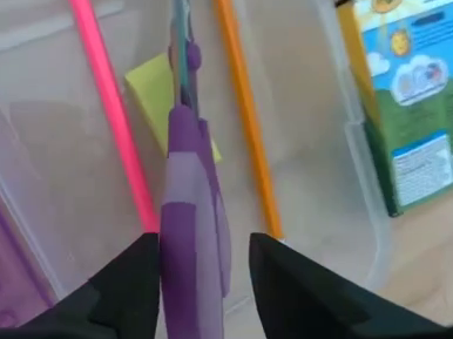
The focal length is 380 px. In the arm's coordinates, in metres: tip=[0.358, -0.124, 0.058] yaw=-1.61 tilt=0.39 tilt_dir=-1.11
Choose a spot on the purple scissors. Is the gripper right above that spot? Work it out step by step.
Purple scissors: at (190, 194)
Where the gripper would land: (207, 251)
Gap right in the picture ≈ -0.004 m
Gap up in the picture ≈ 0.016 m
Picture right, in the arm's axes = (cos(yaw), sin(yaw)) = (cos(-1.61), sin(-1.61)) = (-0.039, -0.999)
Picture up, in the arm's axes = (-sin(yaw), cos(yaw)) = (0.999, -0.039)
Move = gap right × picture right + gap up × picture up = -0.004 × (-0.039, -0.999) + 0.016 × (0.999, -0.039) = (0.016, 0.003) m
Goal = tip + move = (0.358, -0.124) + (0.016, 0.003) = (0.374, -0.121) m
Length of the move = √(0.016² + 0.003²) = 0.016 m
Lined up (within 0.02 m)? 0.016 < 0.02, so yes
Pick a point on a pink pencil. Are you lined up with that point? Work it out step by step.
Pink pencil: at (107, 94)
Where the gripper would land: (207, 251)
Gap right in the picture ≈ -0.018 m
Gap up in the picture ≈ 0.047 m
Picture right, in the arm's axes = (cos(yaw), sin(yaw)) = (cos(-1.61), sin(-1.61)) = (-0.039, -0.999)
Picture up, in the arm's axes = (-sin(yaw), cos(yaw)) = (0.999, -0.039)
Move = gap right × picture right + gap up × picture up = -0.018 × (-0.039, -0.999) + 0.047 × (0.999, -0.039) = (0.048, 0.016) m
Goal = tip + move = (0.358, -0.124) + (0.048, 0.016) = (0.406, -0.108) m
Length of the move = √(0.048² + 0.016²) = 0.051 m
Lined up (within 0.02 m)? 0.051 ≥ 0.02, so no
